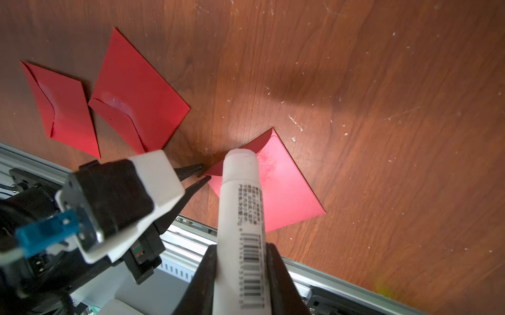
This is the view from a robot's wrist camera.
- Pulling the red envelope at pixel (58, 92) to centre it in the picture: is the trailing edge its right or left side?
= left
- If every pixel's y were replaced by height minus y, which side would the red envelope land on, left or right?
= left
